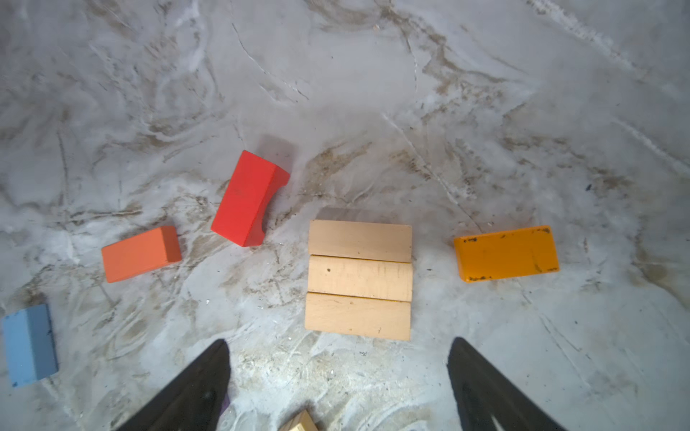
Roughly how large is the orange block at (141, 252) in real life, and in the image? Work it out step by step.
Physical span ≈ 6.4 cm
Opposite edges: (104, 265), (178, 241)
Apparent span = √((178 - 104)² + (265 - 241)²) = 78 px
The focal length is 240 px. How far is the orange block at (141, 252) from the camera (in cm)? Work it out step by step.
Distance from the camera = focal length · physical span / apparent span = 240 · 6.4 / 78 = 19.7 cm
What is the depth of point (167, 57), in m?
0.226
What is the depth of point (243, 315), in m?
0.199
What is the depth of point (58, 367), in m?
0.222
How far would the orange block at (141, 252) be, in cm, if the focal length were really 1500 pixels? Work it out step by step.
Distance from the camera = focal length · physical span / apparent span = 1500 · 6.4 / 78 = 123.1 cm
